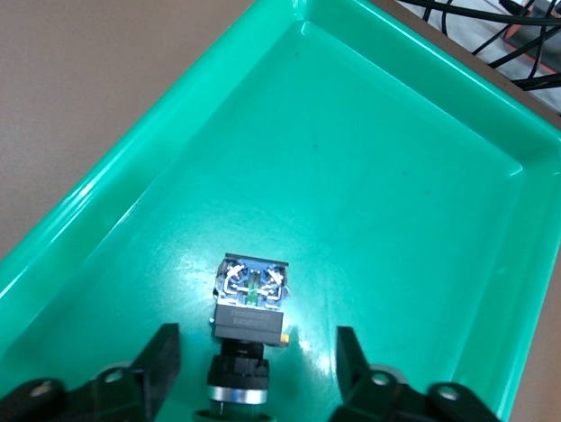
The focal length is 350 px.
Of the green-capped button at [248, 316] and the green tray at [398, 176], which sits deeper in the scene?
green tray
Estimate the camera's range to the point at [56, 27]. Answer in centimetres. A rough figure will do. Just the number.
23
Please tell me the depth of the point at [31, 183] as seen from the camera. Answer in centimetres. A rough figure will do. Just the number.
19
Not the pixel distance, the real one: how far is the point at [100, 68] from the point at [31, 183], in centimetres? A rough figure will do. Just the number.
9
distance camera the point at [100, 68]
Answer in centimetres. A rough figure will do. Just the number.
22
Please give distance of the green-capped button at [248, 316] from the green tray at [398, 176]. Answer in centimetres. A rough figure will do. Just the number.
14
